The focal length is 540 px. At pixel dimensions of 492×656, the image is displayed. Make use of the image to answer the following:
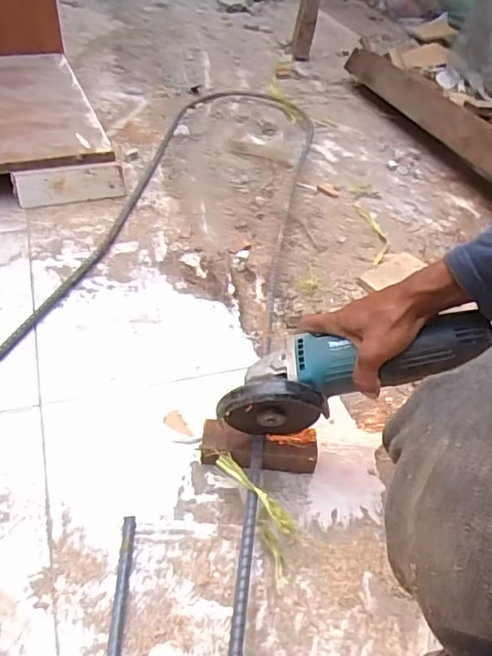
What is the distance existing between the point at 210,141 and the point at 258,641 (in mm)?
1070

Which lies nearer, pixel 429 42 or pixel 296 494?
pixel 296 494

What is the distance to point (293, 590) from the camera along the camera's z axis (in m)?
0.503

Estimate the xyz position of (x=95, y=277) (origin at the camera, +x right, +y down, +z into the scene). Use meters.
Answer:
(-0.233, -0.078, 0.845)

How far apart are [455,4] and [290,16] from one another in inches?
29.80

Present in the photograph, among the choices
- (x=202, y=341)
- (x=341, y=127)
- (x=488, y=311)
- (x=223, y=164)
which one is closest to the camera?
(x=488, y=311)

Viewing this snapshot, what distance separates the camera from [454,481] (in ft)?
0.585

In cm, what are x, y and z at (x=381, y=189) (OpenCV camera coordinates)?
(28.0, -28.6, 113.3)

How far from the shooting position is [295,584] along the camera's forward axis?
0.507m

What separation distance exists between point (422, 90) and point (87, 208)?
827 mm

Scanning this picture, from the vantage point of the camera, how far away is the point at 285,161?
1.196 meters

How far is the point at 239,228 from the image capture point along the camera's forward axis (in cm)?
97.2

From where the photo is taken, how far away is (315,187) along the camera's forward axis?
1118mm

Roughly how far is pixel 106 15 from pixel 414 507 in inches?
87.69

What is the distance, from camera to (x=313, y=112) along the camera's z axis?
1.423 metres

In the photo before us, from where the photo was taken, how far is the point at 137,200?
3.401ft

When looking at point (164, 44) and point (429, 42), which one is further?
point (429, 42)

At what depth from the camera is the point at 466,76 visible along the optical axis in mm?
1658

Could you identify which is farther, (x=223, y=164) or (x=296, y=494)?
(x=223, y=164)

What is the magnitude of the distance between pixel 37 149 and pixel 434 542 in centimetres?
99.0

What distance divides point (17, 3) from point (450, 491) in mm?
1426

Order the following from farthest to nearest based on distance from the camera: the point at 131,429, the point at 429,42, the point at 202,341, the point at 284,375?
the point at 429,42, the point at 202,341, the point at 131,429, the point at 284,375

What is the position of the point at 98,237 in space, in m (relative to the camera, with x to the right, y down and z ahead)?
(-0.251, -0.154, 0.930)
